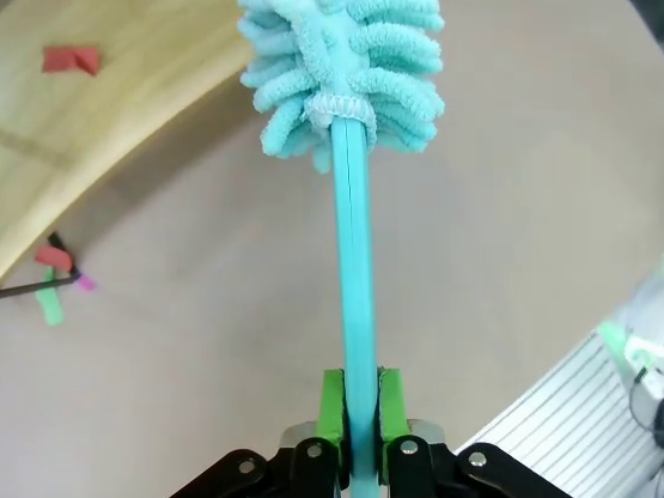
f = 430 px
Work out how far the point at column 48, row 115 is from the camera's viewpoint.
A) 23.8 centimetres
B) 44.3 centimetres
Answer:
A) 23.8 centimetres
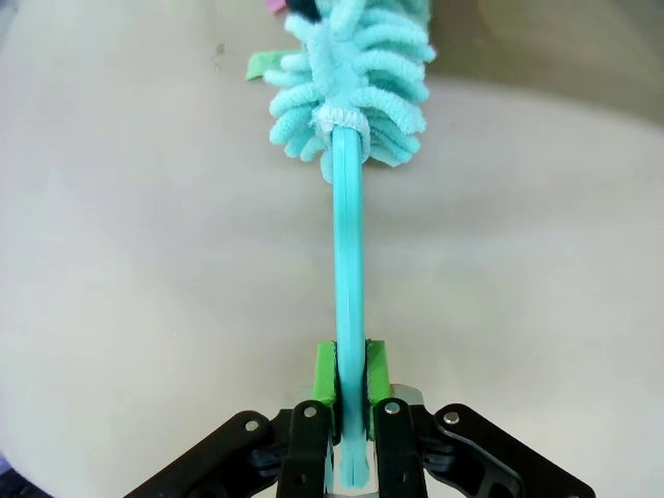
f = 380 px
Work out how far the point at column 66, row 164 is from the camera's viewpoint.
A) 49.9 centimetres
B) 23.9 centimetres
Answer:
B) 23.9 centimetres
